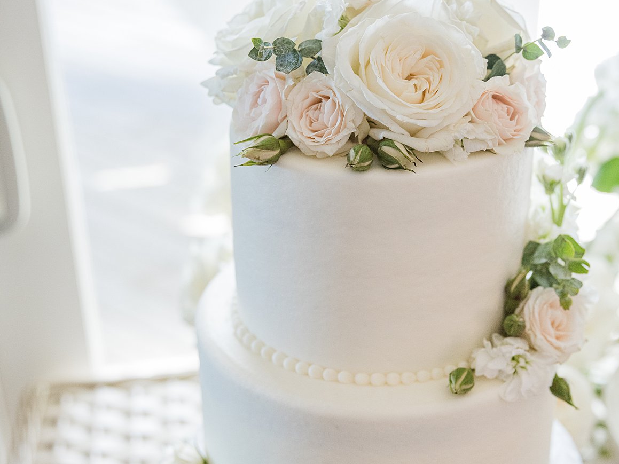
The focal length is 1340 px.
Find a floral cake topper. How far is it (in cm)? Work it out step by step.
Location: (382, 68)
Edges: (218, 68), (565, 45)
Span in pixels = √((565 - 218)² + (68 - 45)²) = 348 px
Real span ≈ 17.3 cm
Distance from the camera = focal length × real span / span in pixels = 1340 × 17.3 / 348 = 66.6 cm
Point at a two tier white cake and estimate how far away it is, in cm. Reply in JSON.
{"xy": [385, 279], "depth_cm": 68.3}
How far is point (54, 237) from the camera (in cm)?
115.0
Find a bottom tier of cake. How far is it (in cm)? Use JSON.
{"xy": [371, 463], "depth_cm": 70.3}
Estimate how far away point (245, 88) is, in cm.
67.7
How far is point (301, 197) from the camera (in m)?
0.68
